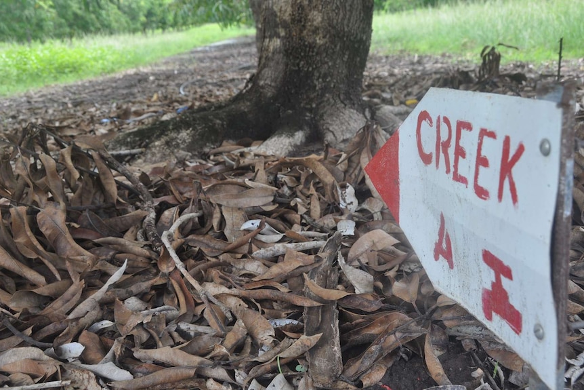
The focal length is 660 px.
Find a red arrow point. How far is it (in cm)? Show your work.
Location: (387, 173)
Endpoints: (391, 135), (398, 223)
Size in pixels = √((398 - 391)² + (223 - 135)²) = 88 px
Physical size ≈ 14.2 cm
Depth = focal length × physical size / size in pixels = 660 × 14.2 / 88 = 106.5 cm
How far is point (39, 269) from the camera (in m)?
1.184
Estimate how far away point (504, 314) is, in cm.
81.3
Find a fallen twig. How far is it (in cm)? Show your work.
Location: (181, 266)
Endpoints: (172, 224), (219, 323)
Size in pixels = √((219 - 172)² + (323 - 224)²) = 110 px
Physical size ≈ 19.2 cm
Depth = focal length × physical size / size in pixels = 660 × 19.2 / 110 = 115.2 cm
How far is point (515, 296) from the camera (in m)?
0.790
